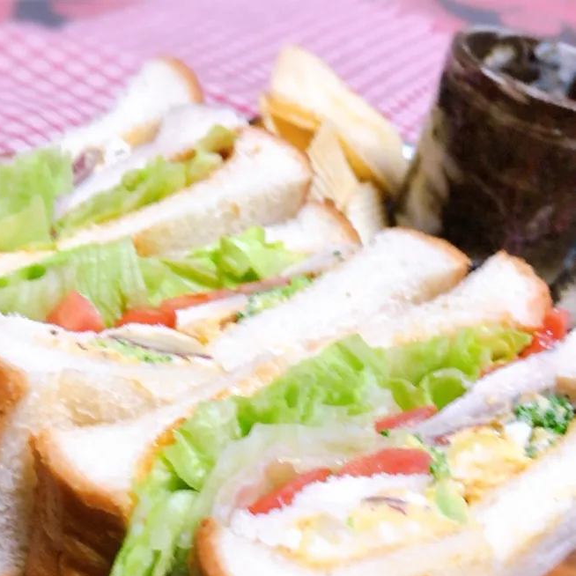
the lettuce @ (287, 402) depth estimate = 0.252 m
measured distance the sandwich @ (216, 424) to the crispy chip @ (342, 109) = 0.169 m
length estimate for the white bread slice @ (104, 504) = 0.114 m
the sandwich @ (216, 424) range from camera = 0.240 m
length estimate for the sandwich @ (216, 424) = 0.121 m
the white bread slice @ (104, 504) camera distance = 0.228 m
